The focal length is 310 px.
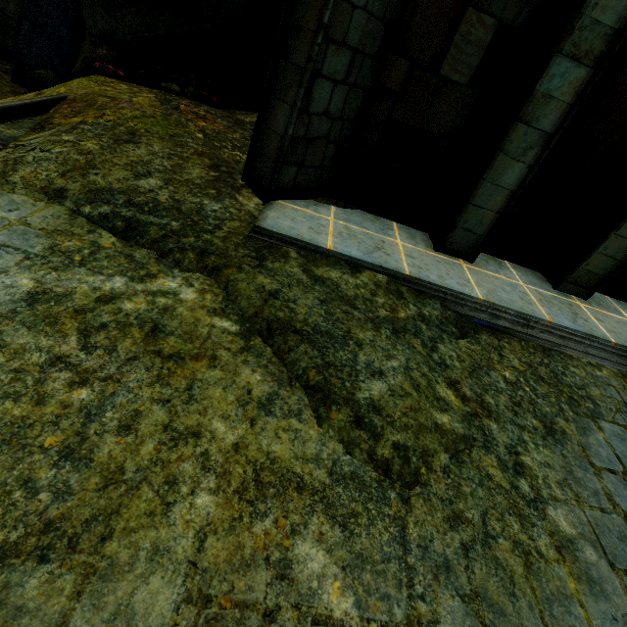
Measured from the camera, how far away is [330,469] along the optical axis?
226 cm

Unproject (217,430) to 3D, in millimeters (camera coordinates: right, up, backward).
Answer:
(-685, -831, -2225)

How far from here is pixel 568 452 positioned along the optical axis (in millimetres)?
3123

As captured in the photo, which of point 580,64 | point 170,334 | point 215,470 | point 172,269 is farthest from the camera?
point 580,64

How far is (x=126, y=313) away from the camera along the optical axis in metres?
2.72

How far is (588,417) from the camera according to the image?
361cm

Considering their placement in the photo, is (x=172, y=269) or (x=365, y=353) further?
(x=172, y=269)

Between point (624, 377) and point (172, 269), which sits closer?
point (172, 269)

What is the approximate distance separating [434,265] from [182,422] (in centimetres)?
395

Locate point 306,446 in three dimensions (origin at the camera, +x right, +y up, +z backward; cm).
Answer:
(-5, -99, -234)

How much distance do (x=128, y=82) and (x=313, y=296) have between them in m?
7.37

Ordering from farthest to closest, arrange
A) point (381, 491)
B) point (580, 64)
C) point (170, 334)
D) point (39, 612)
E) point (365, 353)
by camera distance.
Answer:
1. point (580, 64)
2. point (365, 353)
3. point (170, 334)
4. point (381, 491)
5. point (39, 612)

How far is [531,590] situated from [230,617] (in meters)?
1.96

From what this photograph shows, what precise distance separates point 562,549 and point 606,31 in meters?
5.32

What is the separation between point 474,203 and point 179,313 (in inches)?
172

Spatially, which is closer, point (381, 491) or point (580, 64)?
point (381, 491)

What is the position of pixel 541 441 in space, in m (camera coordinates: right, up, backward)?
(2.27, -1.28, -3.13)

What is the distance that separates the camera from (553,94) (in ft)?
12.8

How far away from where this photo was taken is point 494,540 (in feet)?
7.38

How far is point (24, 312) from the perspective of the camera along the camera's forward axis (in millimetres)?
2438

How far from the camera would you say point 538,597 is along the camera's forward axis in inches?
81.5

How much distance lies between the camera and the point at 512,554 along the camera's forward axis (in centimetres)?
222

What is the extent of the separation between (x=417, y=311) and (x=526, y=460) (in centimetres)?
189
